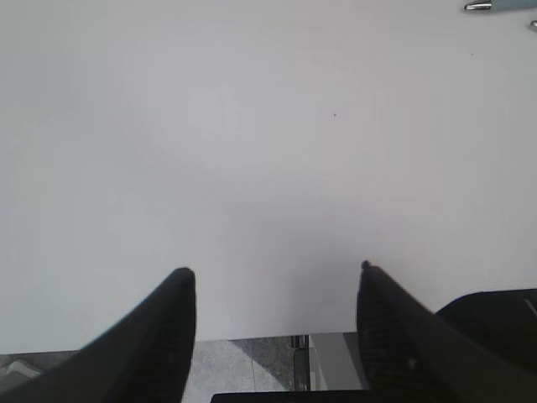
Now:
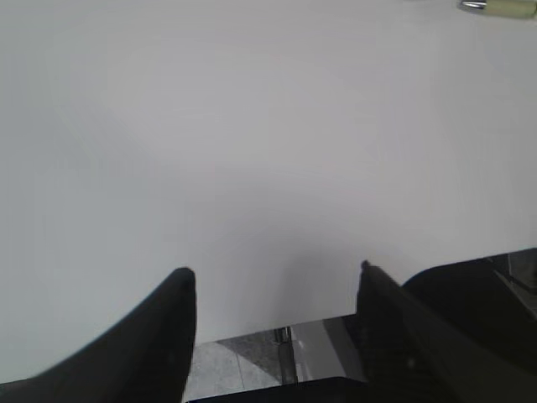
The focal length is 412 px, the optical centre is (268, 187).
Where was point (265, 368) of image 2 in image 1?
[277, 372]
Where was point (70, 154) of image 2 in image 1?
[126, 143]
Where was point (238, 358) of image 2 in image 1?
[252, 358]
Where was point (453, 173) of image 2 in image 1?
[502, 200]
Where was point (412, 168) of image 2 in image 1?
[460, 190]
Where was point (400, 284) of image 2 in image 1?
[436, 306]
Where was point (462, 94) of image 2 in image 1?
[520, 120]
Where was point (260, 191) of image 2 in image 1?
[303, 198]
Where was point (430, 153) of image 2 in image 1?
[480, 177]
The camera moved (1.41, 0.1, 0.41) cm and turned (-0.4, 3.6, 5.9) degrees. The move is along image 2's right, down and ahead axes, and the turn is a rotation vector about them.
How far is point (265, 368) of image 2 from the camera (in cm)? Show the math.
In image 1: (277, 372)
Lens distortion: small
Corrected for the turn = (277, 372) rotated by (0.4, -3.6, -5.9) degrees = (270, 368)
Disparity in x = 270 - 265 = 5 px, too small to triangulate
Depth ≈ 107.4 cm
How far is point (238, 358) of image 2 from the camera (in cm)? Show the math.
In image 1: (252, 358)
Lens distortion: small
Corrected for the turn = (252, 358) rotated by (0.4, -3.6, -5.9) degrees = (244, 357)
Disparity in x = 244 - 238 = 6 px, too small to triangulate
Depth ≈ 107.2 cm
